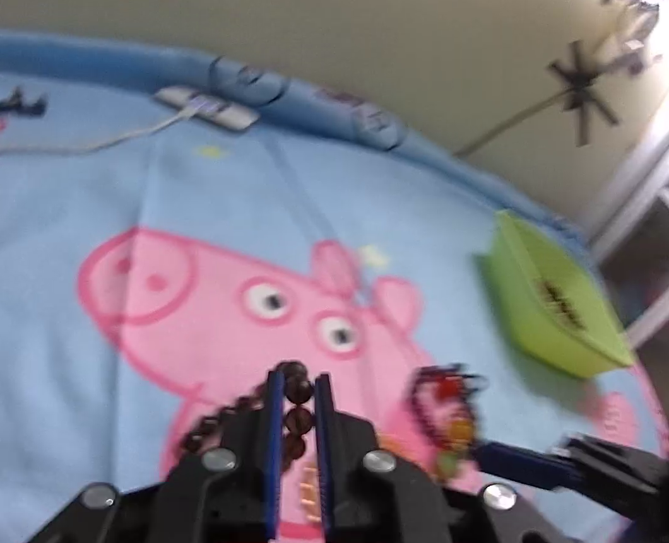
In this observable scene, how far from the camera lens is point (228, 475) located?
71 mm

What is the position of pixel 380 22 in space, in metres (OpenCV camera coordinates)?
(0.057, -0.274, 0.364)

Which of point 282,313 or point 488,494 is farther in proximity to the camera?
point 282,313

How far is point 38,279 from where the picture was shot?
0.485 ft

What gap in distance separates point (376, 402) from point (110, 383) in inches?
5.25

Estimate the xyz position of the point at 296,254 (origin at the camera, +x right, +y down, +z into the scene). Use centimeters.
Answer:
(-2.4, -1.1, 25.4)

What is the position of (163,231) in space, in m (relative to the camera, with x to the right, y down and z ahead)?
(-0.099, -0.024, 0.211)

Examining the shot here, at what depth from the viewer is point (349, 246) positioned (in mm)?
289

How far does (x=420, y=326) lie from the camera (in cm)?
26.2

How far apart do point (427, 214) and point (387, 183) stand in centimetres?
5.3

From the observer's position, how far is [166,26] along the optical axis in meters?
0.306

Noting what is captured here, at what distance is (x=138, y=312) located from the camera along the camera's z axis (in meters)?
0.167

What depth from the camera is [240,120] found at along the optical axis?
34.7 cm

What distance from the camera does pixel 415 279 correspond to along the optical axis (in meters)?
0.301

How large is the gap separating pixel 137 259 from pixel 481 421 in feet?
0.750

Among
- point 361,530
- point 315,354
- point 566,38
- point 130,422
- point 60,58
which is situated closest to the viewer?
point 361,530

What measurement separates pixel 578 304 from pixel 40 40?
658 millimetres

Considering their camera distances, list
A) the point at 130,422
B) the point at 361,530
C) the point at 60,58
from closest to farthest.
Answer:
the point at 361,530 → the point at 130,422 → the point at 60,58

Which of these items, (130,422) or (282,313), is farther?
(282,313)

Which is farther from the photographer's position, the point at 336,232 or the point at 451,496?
the point at 336,232

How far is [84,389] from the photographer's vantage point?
0.421ft

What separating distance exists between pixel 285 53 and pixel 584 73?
1.475ft

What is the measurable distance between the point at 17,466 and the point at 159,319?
97mm
